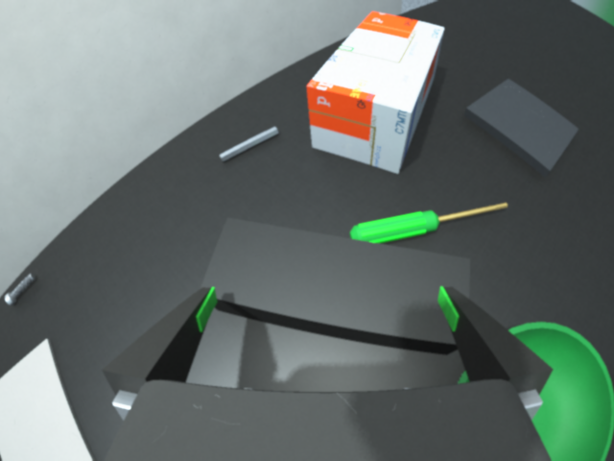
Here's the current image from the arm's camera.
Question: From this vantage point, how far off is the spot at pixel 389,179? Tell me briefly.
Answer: Somewhere near 205 mm.

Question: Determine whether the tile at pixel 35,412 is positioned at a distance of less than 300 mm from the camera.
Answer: yes

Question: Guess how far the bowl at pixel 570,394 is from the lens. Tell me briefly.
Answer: Depth: 119 mm.

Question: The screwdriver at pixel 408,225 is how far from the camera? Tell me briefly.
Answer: Around 173 mm.

